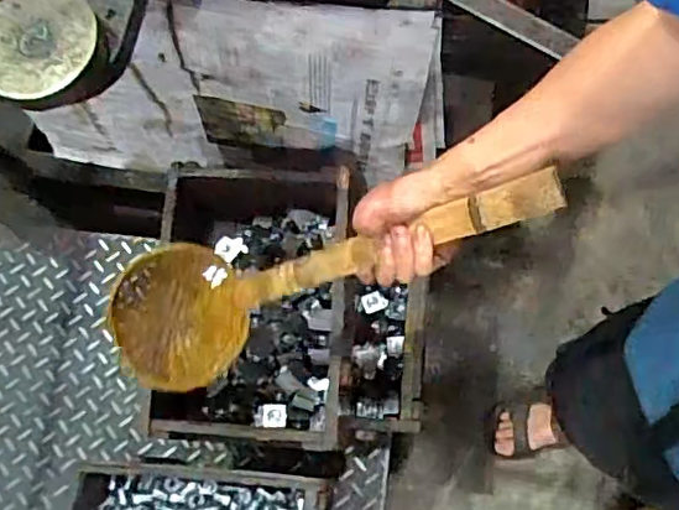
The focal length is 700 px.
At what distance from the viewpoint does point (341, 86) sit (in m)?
0.803

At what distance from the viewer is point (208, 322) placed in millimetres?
730

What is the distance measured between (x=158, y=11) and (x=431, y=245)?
41.8 centimetres

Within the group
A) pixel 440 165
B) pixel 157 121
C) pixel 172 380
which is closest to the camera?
pixel 440 165

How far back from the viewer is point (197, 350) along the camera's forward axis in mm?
723

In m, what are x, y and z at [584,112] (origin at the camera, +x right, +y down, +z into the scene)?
(0.168, -0.098, 0.479)

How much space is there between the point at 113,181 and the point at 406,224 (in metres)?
0.970

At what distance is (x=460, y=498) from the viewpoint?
1.273m

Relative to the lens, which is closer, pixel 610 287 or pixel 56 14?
pixel 56 14

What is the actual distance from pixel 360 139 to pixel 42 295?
667mm

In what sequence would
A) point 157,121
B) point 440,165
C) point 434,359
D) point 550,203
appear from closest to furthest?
point 550,203 → point 440,165 → point 157,121 → point 434,359

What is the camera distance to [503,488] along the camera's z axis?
127.8 cm

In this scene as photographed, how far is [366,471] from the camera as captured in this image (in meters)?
1.101

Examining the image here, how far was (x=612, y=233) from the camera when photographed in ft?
4.535

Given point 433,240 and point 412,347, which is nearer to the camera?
point 433,240

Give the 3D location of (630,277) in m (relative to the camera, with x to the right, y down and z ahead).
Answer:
(0.587, 0.046, 1.407)

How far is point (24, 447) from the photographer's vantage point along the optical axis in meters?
1.155

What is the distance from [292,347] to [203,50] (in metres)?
0.372

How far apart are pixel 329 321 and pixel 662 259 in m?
0.845

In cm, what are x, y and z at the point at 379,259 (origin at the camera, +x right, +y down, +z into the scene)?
(3.3, 0.4, 58.6)

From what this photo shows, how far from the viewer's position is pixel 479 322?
1366 millimetres

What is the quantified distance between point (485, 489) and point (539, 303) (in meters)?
0.368

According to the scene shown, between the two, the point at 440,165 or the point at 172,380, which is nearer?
the point at 440,165
